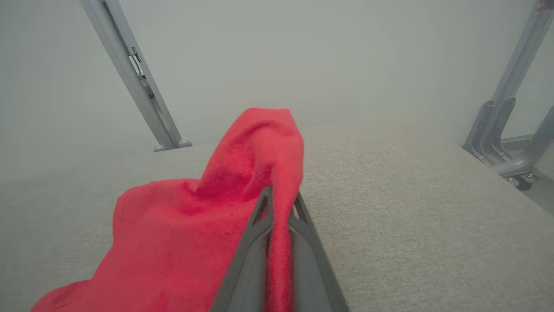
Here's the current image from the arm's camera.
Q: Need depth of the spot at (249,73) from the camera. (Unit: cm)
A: 54.7 cm
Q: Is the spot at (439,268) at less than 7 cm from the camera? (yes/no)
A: no
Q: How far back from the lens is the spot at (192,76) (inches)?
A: 21.6 in
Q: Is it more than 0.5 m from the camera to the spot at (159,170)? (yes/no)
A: no
